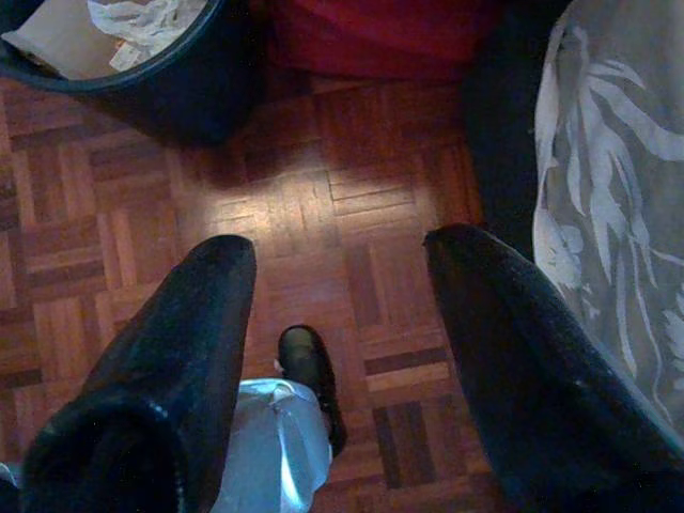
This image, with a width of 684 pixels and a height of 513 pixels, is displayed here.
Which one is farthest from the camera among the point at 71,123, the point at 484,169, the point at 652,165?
the point at 71,123

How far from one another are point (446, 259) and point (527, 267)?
0.022m

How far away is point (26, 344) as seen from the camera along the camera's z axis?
27.19 inches

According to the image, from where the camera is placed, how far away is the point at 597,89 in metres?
0.335

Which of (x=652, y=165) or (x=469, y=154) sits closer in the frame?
(x=652, y=165)

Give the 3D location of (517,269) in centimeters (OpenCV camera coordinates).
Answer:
(3.0, 0.3, 7.3)

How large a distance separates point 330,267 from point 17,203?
52.2 cm

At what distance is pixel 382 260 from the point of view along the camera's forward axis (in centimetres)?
66.8

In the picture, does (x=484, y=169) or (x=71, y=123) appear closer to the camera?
(x=484, y=169)

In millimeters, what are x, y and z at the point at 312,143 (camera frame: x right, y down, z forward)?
(-45, -174, 678)

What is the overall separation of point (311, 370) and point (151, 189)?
383 mm

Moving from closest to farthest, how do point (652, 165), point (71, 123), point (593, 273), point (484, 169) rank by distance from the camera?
1. point (652, 165)
2. point (593, 273)
3. point (484, 169)
4. point (71, 123)

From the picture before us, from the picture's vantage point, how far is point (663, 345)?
329 millimetres

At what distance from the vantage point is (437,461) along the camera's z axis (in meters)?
0.657

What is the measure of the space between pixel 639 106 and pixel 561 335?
0.323 meters

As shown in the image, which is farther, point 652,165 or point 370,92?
point 370,92

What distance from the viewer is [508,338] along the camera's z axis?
66mm

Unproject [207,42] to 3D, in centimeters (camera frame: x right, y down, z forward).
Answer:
(-13.2, -21.1, 42.6)

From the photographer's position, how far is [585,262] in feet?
1.323

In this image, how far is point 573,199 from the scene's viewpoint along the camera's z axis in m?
0.395

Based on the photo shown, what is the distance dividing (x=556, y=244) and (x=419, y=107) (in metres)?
0.332

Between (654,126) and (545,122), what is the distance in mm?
117

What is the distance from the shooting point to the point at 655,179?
304mm
